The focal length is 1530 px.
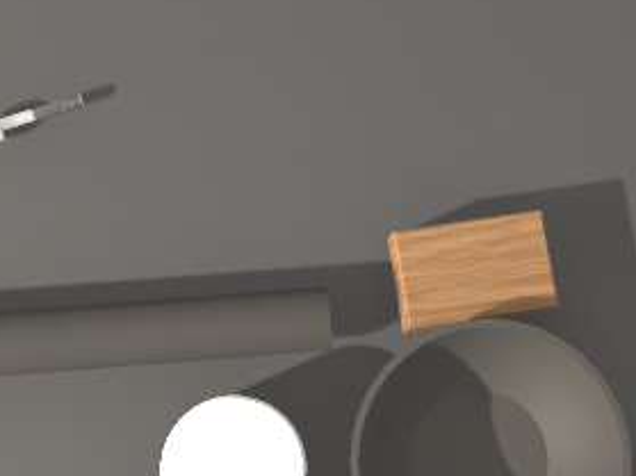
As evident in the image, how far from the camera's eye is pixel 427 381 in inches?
23.55

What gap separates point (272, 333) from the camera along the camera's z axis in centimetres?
58.6

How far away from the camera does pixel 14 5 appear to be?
62.5 centimetres

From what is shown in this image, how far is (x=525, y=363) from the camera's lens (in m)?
0.596

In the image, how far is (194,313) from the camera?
0.586 meters

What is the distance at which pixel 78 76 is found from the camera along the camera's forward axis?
2.042 feet

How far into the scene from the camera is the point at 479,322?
0.578m

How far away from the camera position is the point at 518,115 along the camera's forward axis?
0.629 m
